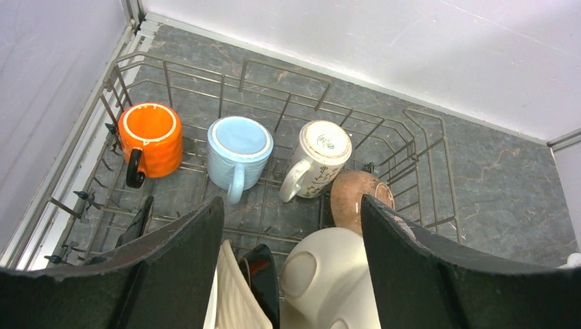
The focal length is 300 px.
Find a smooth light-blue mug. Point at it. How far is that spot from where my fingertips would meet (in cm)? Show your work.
Where the fingertips would meet: at (291, 202), depth ≈ 14.9 cm
Smooth light-blue mug: at (240, 143), depth ≈ 45.5 cm
Ahead = object depth − fingertip depth = 45.5 − 14.9 = 30.6 cm
Right of the fingertips ≈ -8.2 cm
Down from the fingertips ≈ -5.2 cm
Straight-line distance = √(ahead² + right² + down²) = √(30.6² + (-8.2)² + (-5.2)²) = 32.1 cm
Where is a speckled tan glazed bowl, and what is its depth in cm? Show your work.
Pixel: (355, 183)
Edge pixels: (333, 218), (379, 180)
Apparent span = √((379 − 333)² + (218 − 180)²) = 60 px
True span ≈ 9.7 cm
Depth = focal length × true span ÷ apparent span = 300 × 9.7 ÷ 60 = 48.5 cm
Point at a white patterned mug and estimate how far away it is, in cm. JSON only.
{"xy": [321, 152], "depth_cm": 44.6}
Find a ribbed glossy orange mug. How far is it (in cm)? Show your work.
Pixel: (150, 123)
Edge pixels: (146, 103), (157, 177)
Apparent span = √((157 − 146)² + (177 − 103)²) = 75 px
True span ≈ 11.3 cm
Depth = focal length × true span ÷ apparent span = 300 × 11.3 ÷ 75 = 45.2 cm
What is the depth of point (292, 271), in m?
0.321
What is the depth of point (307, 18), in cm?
62.7
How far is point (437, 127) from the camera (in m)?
0.759
